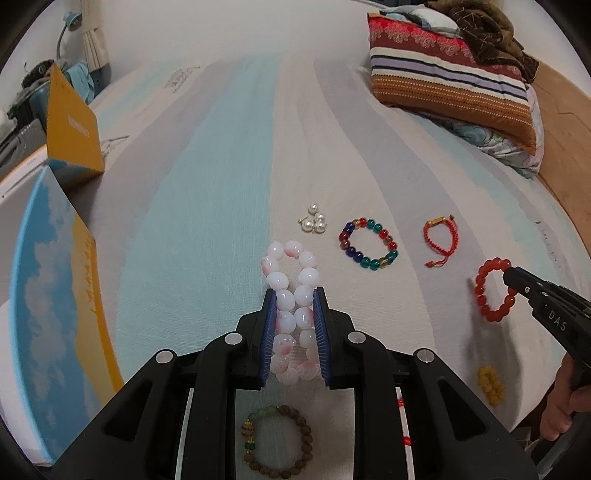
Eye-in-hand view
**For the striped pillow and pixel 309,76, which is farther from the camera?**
pixel 309,76

